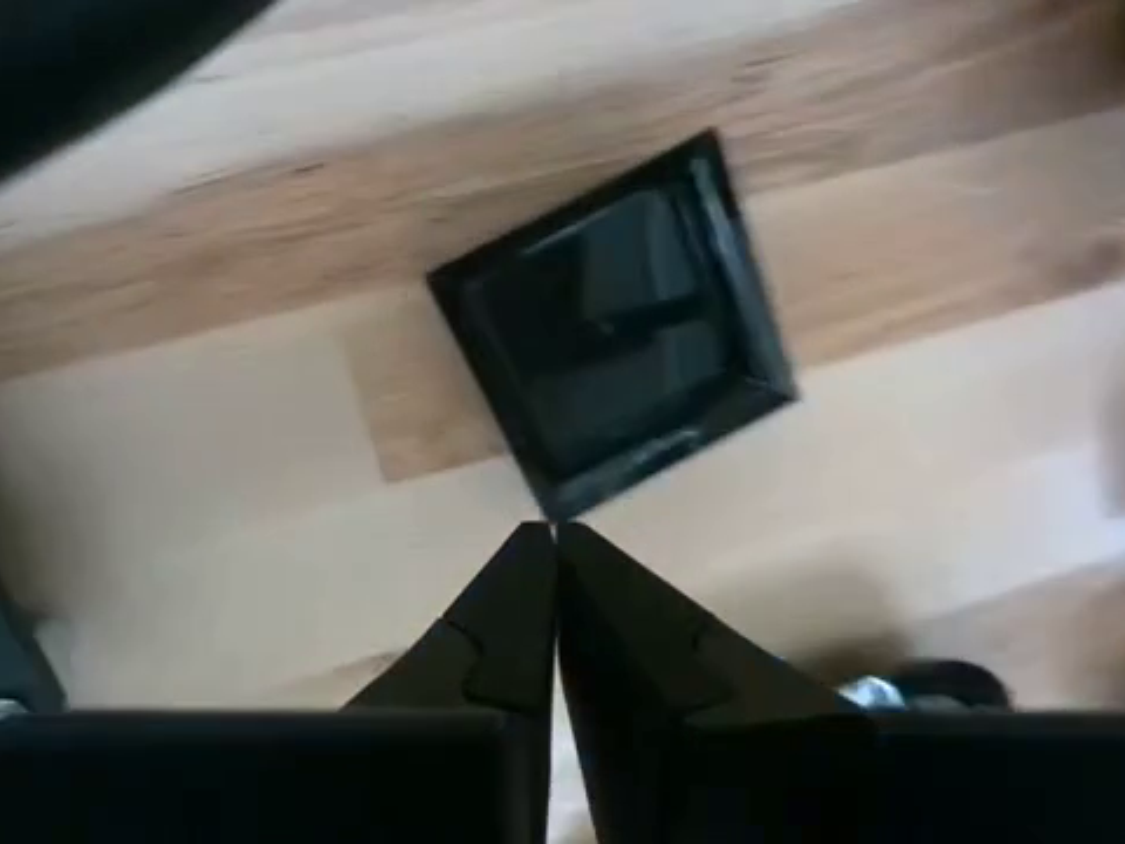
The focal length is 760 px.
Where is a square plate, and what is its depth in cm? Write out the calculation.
Position in the image: (619, 324)
Edges: (488, 401), (758, 265)
Size in the image = √((758 - 488)² + (401 - 265)²) = 302 px
True size ≈ 6.5 cm
Depth = focal length · true size / size in the image = 760 · 6.5 / 302 = 16.4 cm
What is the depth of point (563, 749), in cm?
19.1
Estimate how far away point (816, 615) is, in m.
0.21
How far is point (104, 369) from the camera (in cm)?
15.0
